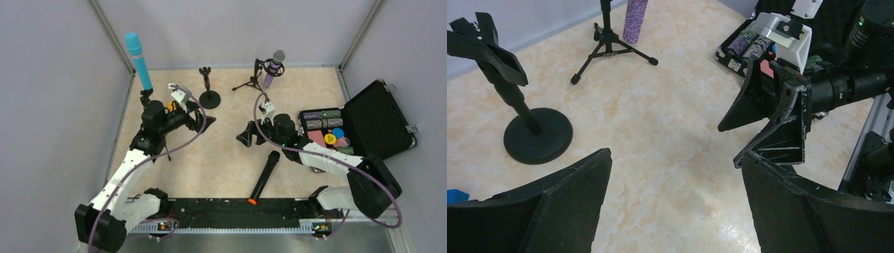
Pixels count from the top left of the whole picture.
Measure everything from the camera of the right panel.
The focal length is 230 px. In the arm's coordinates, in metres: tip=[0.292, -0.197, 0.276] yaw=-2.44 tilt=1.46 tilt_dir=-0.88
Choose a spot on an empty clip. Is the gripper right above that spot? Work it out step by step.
Empty clip: at (486, 48)
Spot straight below the gripper: (652, 228)
Error right in the picture ≈ -0.180 m
Error up in the picture ≈ 0.117 m
Picture right, in the arm's axes = (cos(yaw), sin(yaw)) = (cos(-2.44), sin(-2.44)) = (-0.764, -0.645)
Picture up, in the arm's axes = (-sin(yaw), cos(yaw)) = (0.645, -0.764)
Move = error right × picture right + error up × picture up = -0.180 × (-0.764, -0.645) + 0.117 × (0.645, -0.764) = (0.213, 0.027) m
Target = tip + move = (0.292, -0.197) + (0.213, 0.027) = (0.505, -0.170) m
Distance to move = √(0.213² + 0.027²) = 0.215 m
Lined up (within 0.02 m)? 0.215 ≥ 0.02, so no
